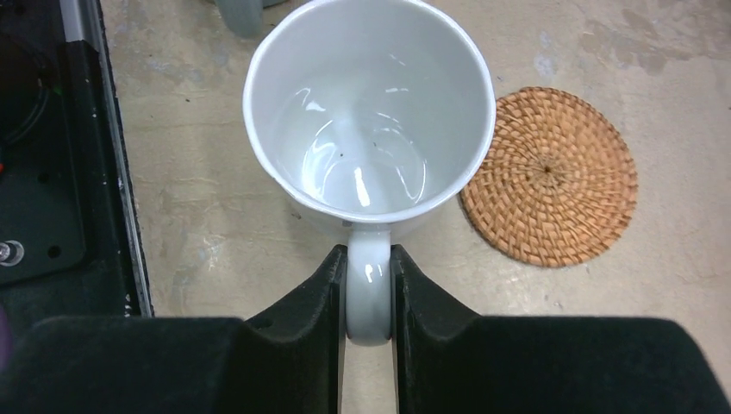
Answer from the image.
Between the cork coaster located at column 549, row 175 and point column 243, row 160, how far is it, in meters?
Somewhere around 0.177 meters.

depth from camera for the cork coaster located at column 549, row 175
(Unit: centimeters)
21.7 centimeters.

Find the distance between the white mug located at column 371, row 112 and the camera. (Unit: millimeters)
That's 177 millimeters.

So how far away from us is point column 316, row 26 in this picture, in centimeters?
Estimated at 14.0 centimeters.

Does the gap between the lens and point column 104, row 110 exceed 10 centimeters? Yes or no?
Yes

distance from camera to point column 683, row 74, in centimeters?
It's 23.8 centimeters away.

